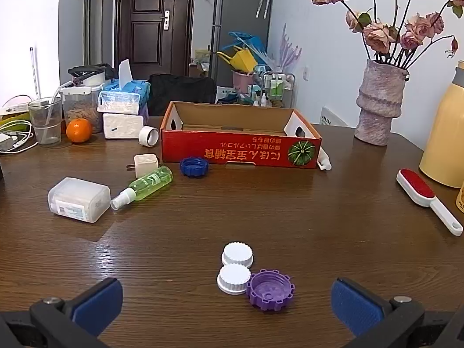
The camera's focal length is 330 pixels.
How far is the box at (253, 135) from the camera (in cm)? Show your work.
Physical size ≈ 33.0 cm
Opposite edges: (160, 131), (320, 138)
Size in pixels = sqrt((320 - 160)^2 + (138 - 131)^2) = 160 px
Depth = focal length * physical size / size in pixels = 330 * 33.0 / 160 = 68.1 cm
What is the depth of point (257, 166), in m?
0.668
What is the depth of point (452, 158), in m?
0.654
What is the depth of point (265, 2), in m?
2.840
